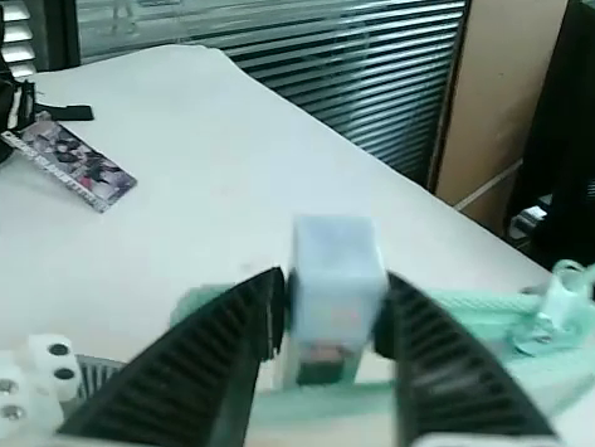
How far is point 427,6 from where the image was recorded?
1.030 metres

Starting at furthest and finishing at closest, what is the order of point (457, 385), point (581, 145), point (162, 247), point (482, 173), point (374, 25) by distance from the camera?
point (482, 173) > point (374, 25) > point (581, 145) > point (162, 247) > point (457, 385)

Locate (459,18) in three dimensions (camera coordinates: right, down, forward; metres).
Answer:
(0.321, -0.406, 1.095)

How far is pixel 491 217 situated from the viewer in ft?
4.892

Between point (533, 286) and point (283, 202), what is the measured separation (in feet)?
0.720

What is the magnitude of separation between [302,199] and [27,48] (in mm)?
366

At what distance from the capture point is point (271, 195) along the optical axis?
507 mm

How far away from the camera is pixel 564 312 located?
0.208 metres

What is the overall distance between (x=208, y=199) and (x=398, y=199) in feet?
0.572

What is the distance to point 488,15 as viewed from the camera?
103.1 centimetres

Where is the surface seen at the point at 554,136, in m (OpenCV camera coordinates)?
(0.706, -0.238, 1.525)

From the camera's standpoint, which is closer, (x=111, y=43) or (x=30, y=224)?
(x=30, y=224)

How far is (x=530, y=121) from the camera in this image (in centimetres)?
138.7

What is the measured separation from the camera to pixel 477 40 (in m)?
1.041

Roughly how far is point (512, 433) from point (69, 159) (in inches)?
18.23

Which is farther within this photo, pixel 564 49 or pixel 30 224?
pixel 564 49

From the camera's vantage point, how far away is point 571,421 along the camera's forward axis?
0.361 m
